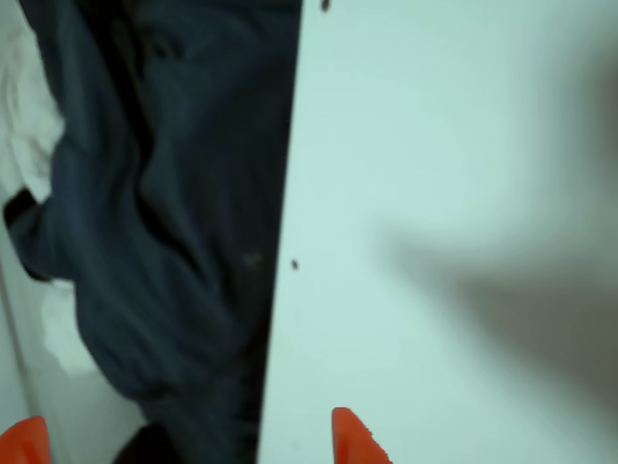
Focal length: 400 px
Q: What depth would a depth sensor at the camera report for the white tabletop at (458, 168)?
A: 18.7 centimeters.
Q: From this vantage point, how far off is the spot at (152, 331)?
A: 58.1 centimeters.
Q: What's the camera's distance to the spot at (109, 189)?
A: 51.1 centimeters.
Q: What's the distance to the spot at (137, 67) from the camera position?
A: 48.4 centimeters.
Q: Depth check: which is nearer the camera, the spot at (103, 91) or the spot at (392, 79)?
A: The spot at (392, 79).
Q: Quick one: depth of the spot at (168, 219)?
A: 47.6 centimeters.
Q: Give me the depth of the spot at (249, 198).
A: 43.5 centimeters.
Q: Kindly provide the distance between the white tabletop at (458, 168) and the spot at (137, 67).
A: 44.2 centimeters.
